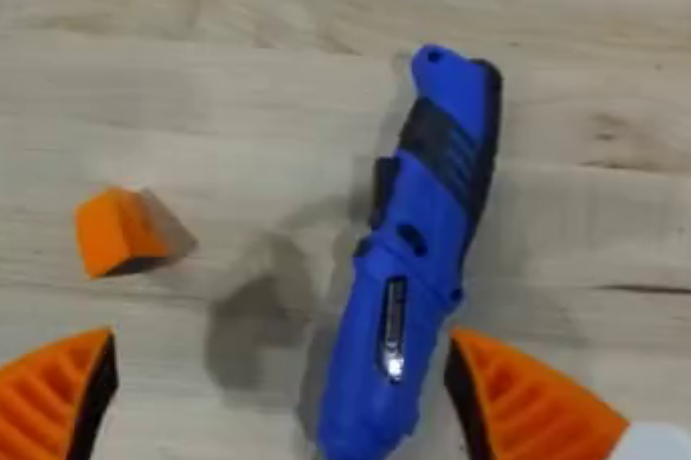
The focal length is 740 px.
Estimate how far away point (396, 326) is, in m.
0.34
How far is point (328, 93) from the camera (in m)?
0.38
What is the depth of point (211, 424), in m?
0.40
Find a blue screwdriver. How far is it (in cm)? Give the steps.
Position in the image: (432, 181)
Edge pixels: (354, 271), (463, 297)
Apparent size = sqrt((463 - 354)^2 + (297 - 271)^2) = 112 px
Real size: about 5.5 cm
Depth = focal length * real size / apparent size = 740 * 5.5 / 112 = 36.3 cm
